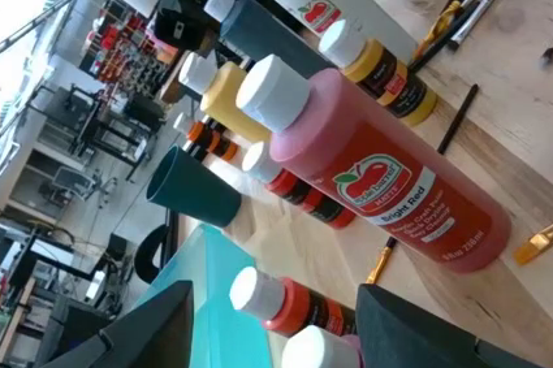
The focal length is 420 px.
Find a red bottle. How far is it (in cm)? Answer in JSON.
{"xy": [290, 307], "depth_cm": 24.3}
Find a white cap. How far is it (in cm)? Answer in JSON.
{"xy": [273, 92], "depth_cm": 17.7}
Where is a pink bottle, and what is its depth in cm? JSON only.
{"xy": [346, 147], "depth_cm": 18.3}
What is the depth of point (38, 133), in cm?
423.4
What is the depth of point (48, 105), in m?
4.241
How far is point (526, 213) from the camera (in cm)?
22.6
